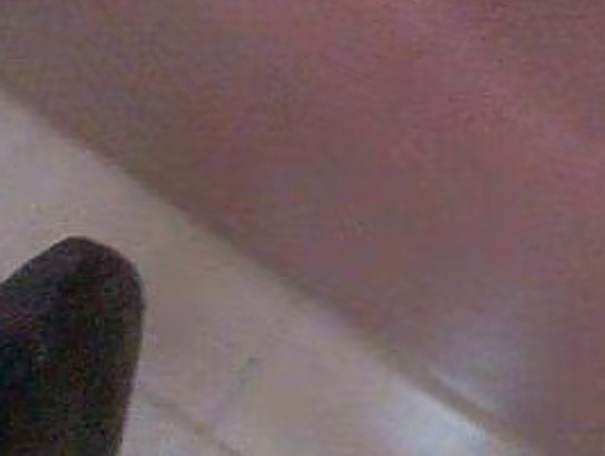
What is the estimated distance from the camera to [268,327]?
0.752m

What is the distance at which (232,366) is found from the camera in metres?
0.745

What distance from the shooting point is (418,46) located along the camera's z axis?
29.6 centimetres

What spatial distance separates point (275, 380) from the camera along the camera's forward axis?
0.737 m

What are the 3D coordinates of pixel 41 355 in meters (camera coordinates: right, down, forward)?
(-0.021, 0.010, 0.076)

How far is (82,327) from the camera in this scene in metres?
0.085

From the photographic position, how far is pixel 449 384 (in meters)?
0.698

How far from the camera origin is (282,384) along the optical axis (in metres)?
0.735

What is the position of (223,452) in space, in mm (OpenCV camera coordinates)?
(-62, 177, 731)

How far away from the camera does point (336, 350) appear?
0.739m

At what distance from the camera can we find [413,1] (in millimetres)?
275

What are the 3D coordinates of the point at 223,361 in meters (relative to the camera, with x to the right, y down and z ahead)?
(-0.063, 0.108, 0.747)
